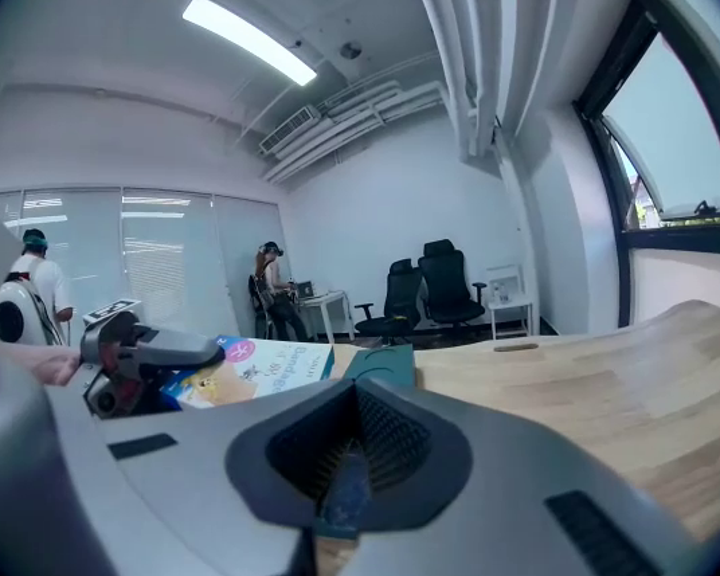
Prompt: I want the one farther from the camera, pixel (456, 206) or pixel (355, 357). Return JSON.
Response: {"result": "pixel (456, 206)"}

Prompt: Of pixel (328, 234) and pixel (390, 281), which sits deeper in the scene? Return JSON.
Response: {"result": "pixel (328, 234)"}

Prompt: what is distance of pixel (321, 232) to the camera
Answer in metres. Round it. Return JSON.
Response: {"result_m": 3.0}

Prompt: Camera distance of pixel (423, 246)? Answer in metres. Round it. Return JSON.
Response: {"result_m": 2.4}

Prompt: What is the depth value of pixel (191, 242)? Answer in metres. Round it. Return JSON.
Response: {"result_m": 1.9}

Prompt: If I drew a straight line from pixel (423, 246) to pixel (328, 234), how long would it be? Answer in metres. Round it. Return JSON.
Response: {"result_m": 1.4}

